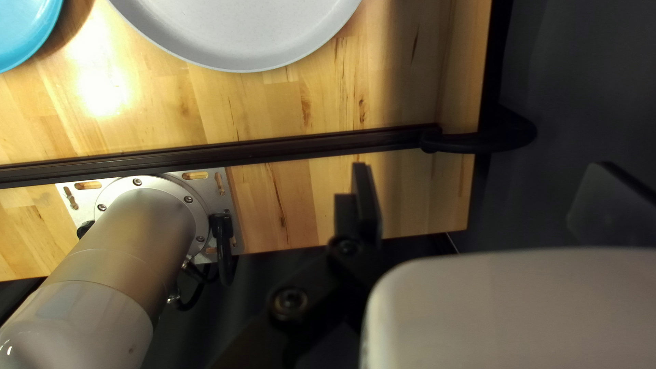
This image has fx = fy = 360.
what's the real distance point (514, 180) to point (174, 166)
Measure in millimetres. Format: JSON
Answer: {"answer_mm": 415}
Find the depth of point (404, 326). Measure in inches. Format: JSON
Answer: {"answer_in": 2.6}
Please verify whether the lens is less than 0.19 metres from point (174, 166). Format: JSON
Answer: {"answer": false}
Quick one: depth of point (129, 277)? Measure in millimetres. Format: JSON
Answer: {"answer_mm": 291}
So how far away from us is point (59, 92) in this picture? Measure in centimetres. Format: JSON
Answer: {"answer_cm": 35.7}
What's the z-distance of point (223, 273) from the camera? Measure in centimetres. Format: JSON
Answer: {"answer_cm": 43.5}
